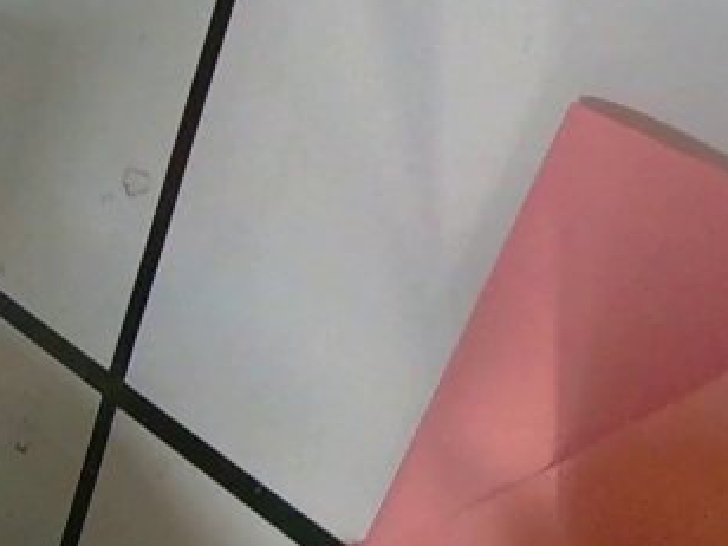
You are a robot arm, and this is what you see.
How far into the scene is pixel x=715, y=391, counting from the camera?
0.083 m
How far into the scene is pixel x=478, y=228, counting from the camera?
0.105 m
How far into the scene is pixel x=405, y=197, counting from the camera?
0.112 m
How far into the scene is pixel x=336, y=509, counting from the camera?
0.116 m
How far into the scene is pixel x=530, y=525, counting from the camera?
0.095 m
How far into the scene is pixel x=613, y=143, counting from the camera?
0.093 m
